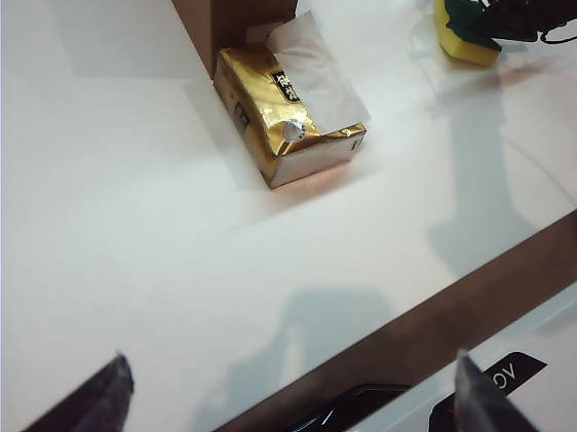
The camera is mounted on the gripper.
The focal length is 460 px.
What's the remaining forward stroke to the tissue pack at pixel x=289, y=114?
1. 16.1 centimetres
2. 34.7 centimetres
2
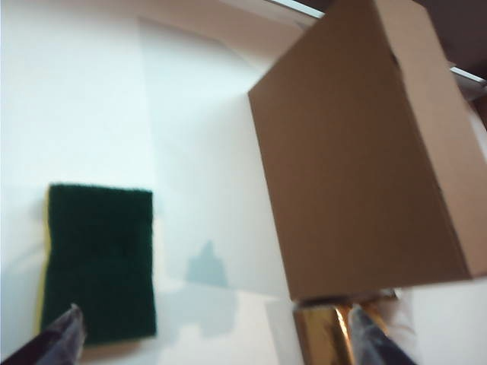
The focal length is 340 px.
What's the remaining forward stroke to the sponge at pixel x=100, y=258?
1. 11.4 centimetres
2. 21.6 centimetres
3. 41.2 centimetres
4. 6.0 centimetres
1
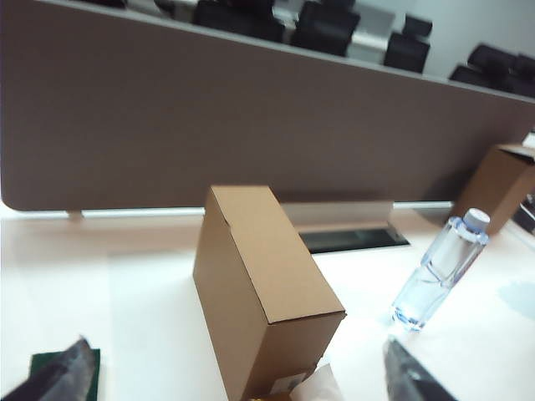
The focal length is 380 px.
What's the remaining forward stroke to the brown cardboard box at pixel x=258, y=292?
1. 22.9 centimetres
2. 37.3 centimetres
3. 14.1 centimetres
1
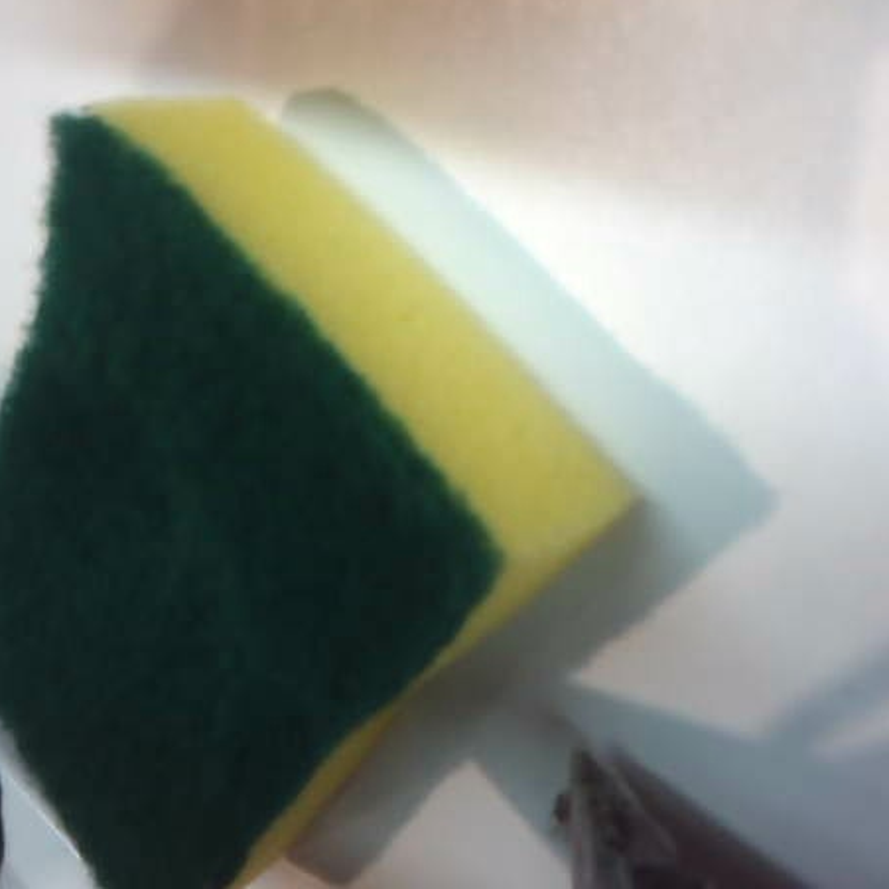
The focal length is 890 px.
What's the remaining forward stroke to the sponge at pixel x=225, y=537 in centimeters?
1.8 centimetres
